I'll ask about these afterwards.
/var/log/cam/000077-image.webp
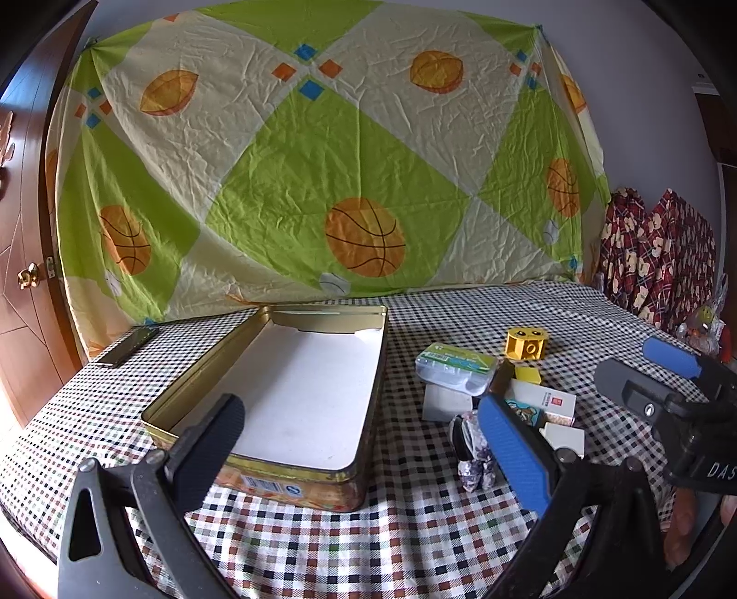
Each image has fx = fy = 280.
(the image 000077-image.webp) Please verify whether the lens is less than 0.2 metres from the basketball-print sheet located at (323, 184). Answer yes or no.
no

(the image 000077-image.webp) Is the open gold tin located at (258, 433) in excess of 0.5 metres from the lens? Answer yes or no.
no

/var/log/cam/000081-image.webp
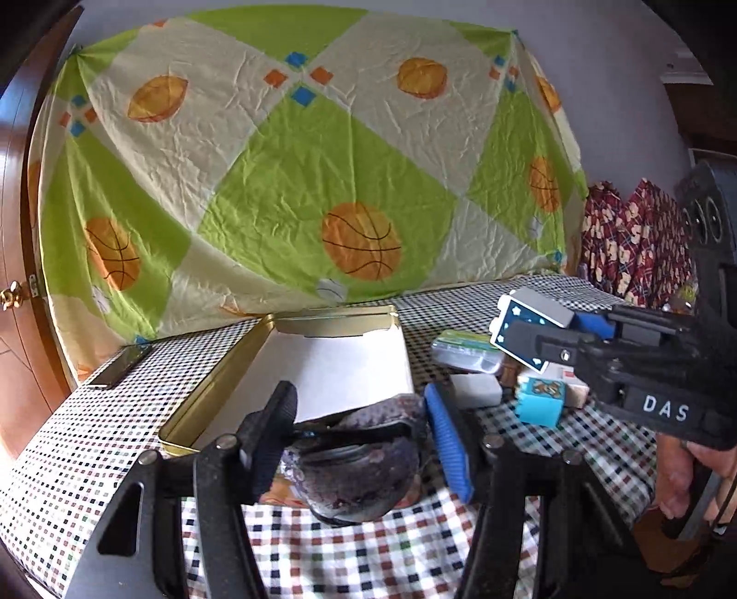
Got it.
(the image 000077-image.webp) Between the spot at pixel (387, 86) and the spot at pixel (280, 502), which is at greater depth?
the spot at pixel (387, 86)

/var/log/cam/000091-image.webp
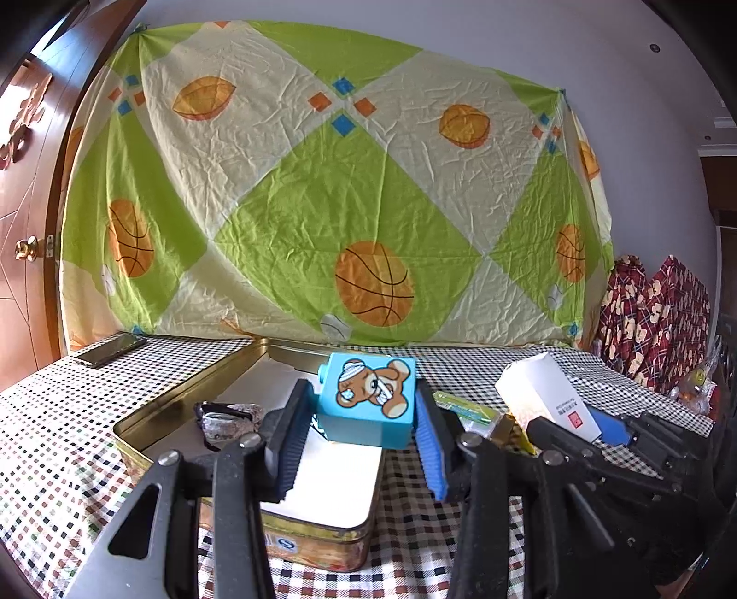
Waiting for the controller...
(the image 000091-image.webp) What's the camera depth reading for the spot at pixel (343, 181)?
0.468 metres

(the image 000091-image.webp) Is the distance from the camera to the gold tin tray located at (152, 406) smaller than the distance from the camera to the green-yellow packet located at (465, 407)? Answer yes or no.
yes

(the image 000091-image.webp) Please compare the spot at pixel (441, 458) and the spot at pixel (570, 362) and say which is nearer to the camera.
the spot at pixel (441, 458)

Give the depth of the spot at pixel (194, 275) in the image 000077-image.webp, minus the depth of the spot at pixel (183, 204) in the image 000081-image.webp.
0.083 metres

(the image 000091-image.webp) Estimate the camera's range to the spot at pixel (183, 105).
0.365 metres

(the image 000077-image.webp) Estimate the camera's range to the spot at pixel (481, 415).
0.105 metres

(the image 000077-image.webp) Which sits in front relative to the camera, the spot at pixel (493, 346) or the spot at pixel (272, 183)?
the spot at pixel (493, 346)

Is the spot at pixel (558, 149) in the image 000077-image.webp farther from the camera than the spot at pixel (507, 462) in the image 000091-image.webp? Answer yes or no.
yes

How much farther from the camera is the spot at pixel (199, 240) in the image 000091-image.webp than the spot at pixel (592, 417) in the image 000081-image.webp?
0.272 metres

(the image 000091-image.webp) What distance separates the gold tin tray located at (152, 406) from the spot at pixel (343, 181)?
0.452 metres

